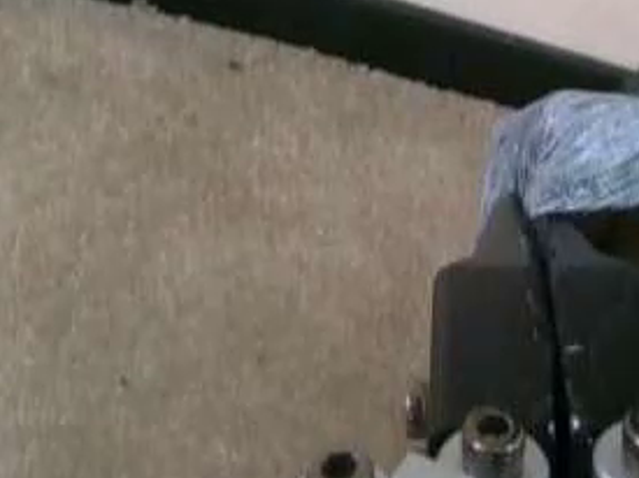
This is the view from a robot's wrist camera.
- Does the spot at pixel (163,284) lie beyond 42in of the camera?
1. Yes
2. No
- 2
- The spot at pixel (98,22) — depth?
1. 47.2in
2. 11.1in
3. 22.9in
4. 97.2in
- 3
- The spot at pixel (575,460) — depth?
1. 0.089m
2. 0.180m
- 1
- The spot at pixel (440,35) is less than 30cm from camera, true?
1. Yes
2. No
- 2
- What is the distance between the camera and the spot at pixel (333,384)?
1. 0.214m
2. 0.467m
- 2
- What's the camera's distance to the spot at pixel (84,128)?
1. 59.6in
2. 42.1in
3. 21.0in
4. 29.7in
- 3
